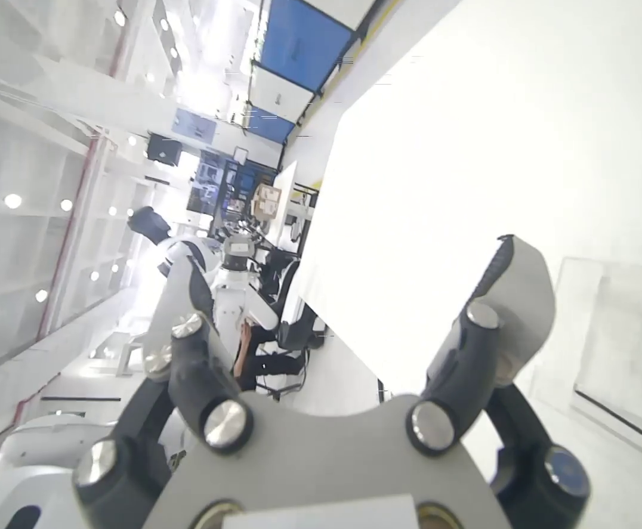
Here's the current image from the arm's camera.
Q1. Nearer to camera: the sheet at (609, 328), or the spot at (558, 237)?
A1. the sheet at (609, 328)

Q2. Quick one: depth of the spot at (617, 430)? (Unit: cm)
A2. 15.8cm

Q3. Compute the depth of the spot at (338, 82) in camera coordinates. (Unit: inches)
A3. 118.0in

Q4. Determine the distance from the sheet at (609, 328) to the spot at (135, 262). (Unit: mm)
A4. 7477mm

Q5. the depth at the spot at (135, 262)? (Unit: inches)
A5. 247.1in

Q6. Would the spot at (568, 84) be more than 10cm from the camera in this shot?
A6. yes

